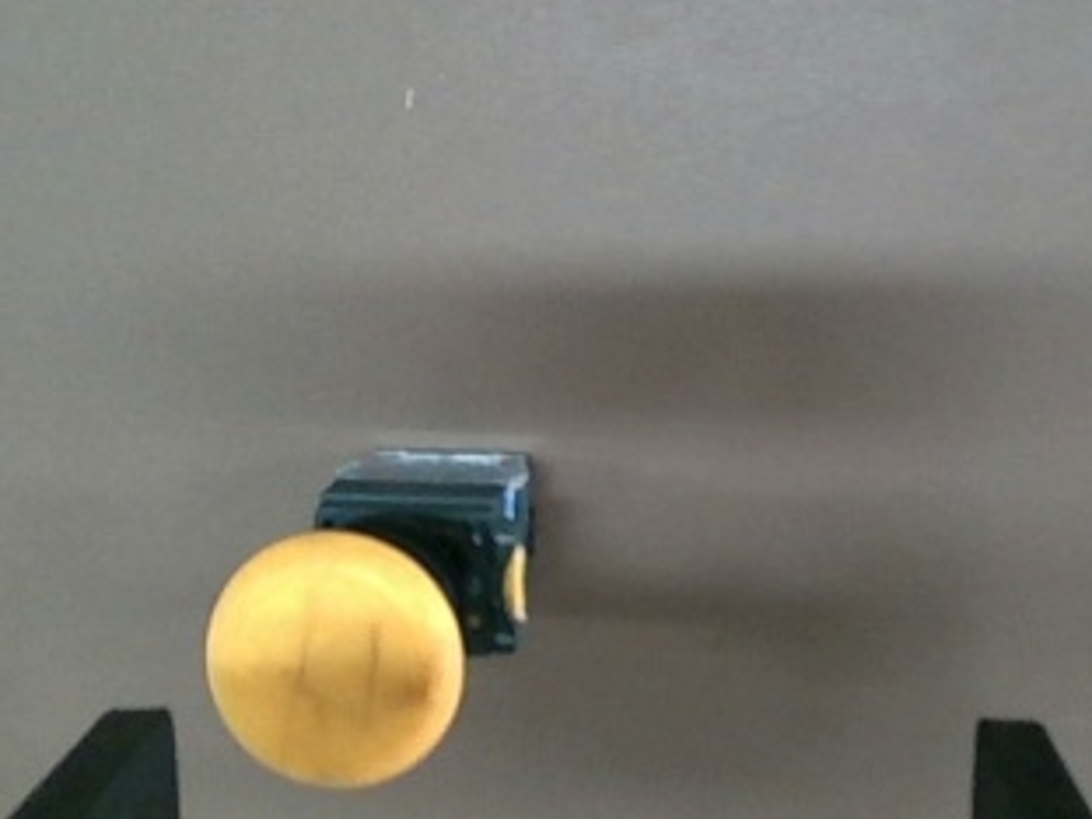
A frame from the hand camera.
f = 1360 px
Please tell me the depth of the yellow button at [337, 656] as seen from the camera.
Estimated at 198 millimetres.

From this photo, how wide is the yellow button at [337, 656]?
38 millimetres

